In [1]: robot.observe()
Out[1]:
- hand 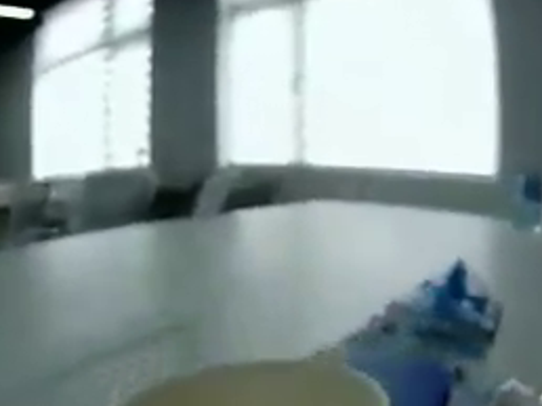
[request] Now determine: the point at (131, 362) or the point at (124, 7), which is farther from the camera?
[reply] point at (124, 7)
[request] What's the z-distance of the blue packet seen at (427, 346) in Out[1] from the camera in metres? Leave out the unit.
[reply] 0.31
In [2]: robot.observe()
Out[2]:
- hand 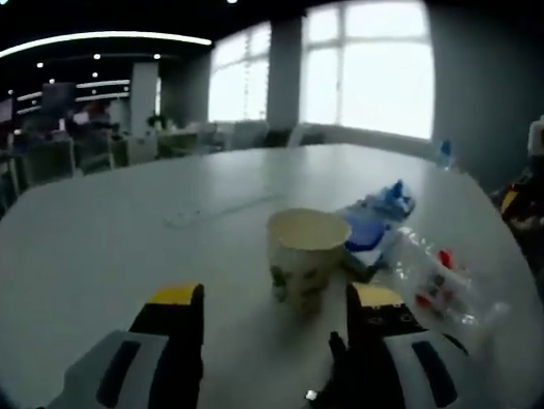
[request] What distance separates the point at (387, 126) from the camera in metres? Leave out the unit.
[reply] 2.09
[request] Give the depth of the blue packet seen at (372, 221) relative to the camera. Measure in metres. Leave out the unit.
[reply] 0.35
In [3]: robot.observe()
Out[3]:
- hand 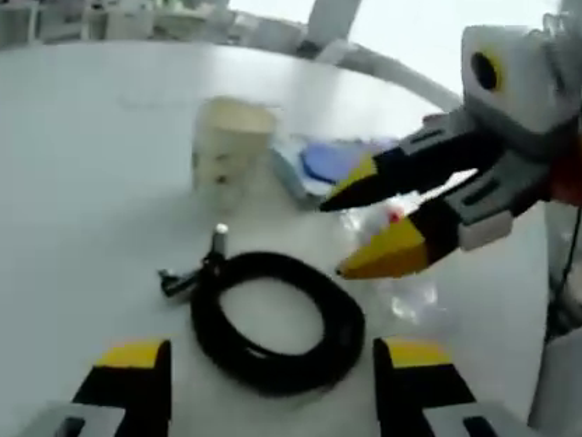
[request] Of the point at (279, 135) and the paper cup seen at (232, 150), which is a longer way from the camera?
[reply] point at (279, 135)
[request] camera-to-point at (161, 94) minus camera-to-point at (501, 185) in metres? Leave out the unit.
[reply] 0.29
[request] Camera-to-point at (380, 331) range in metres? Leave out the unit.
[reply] 0.20
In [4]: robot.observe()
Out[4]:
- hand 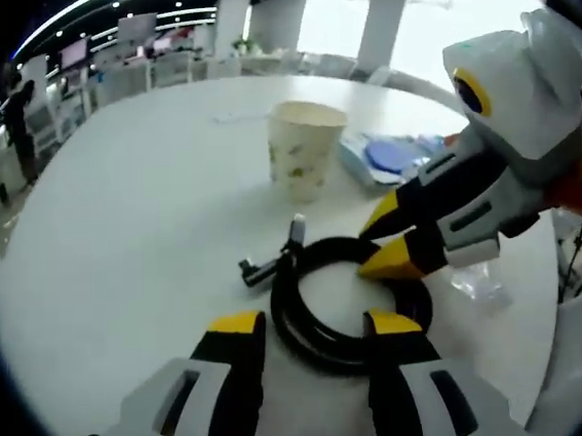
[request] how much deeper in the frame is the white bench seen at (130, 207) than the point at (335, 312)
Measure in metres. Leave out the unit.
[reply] 0.05
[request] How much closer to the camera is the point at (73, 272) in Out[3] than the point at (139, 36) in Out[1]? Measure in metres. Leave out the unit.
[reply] 3.20
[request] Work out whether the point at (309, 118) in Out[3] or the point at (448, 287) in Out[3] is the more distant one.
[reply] point at (309, 118) in Out[3]
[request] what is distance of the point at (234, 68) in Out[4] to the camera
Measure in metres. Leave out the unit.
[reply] 2.35
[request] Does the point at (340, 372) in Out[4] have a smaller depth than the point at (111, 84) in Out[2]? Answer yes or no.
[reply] yes
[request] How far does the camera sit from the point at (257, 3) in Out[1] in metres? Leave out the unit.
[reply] 2.82
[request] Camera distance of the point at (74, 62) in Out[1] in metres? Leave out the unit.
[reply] 3.78
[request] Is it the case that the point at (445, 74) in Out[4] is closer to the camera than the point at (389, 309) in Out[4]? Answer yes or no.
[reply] no
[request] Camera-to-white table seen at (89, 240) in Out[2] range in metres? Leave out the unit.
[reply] 0.25
